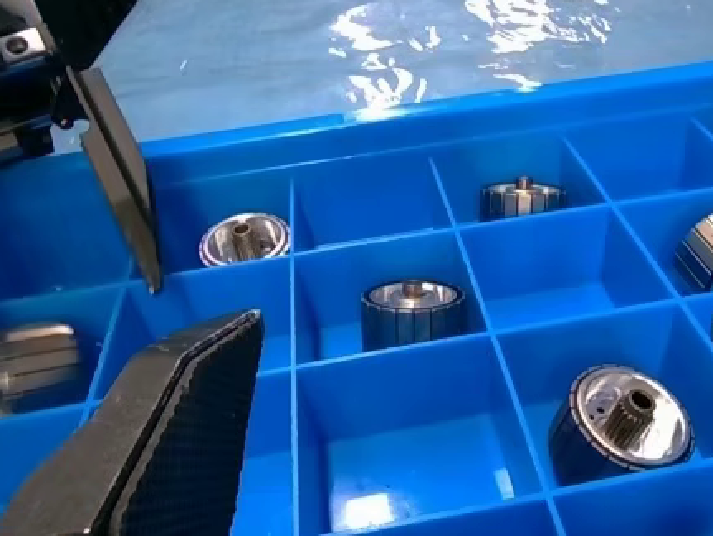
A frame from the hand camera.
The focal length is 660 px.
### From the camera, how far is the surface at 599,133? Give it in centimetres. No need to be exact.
Somewhere near 24 centimetres.

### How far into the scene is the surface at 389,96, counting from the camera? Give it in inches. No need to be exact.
Its depth is about 15 inches.

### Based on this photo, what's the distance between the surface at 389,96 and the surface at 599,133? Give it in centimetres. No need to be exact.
approx 18 centimetres

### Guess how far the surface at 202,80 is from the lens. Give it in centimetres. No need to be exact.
The depth is 45 centimetres.

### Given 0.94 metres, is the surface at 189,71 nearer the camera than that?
yes

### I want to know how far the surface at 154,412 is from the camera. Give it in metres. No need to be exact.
About 0.07 metres.

